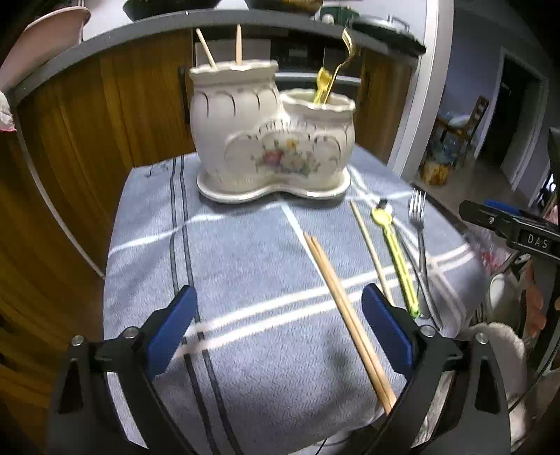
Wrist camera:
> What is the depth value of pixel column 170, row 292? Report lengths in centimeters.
16.6 cm or so.
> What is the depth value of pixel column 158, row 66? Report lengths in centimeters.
31.7 cm or so.
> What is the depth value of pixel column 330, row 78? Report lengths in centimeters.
20.0 cm or so.
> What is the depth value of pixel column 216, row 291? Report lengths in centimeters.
17.2 cm or so.
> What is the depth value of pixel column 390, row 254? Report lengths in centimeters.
20.5 cm or so.
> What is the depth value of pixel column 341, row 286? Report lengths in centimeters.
18.0 cm or so.
